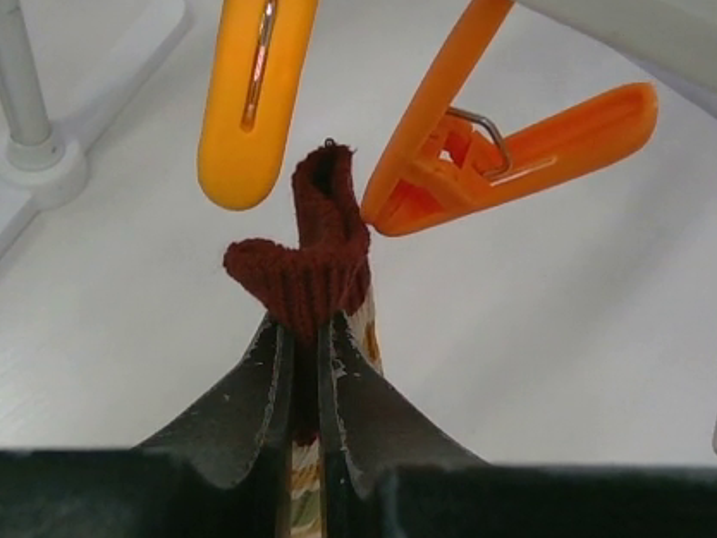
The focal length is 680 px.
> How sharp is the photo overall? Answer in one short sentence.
The photo is somewhat soft and grainy, but the main objects are still easy to make out.
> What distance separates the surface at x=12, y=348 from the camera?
383 mm.
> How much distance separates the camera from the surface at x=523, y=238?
497 mm.
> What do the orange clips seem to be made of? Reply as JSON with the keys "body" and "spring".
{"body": "plastic", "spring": "metal"}
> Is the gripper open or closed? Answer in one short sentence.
The gripper is closed, pinching a knitted item between its fingers.
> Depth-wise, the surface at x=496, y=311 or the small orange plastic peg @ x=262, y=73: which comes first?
The small orange plastic peg @ x=262, y=73.
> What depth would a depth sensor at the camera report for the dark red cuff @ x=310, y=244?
138 mm.
